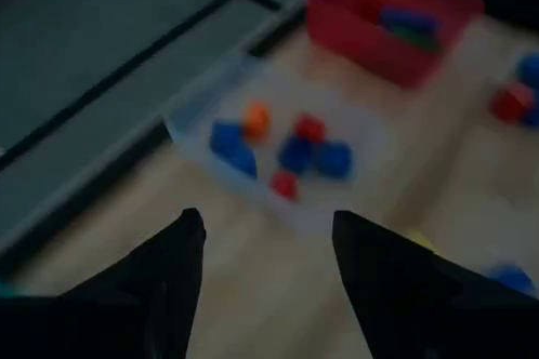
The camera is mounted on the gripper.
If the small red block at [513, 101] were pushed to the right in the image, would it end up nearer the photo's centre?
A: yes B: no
B: no
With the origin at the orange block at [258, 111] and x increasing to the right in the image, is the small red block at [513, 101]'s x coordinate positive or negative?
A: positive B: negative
A: positive
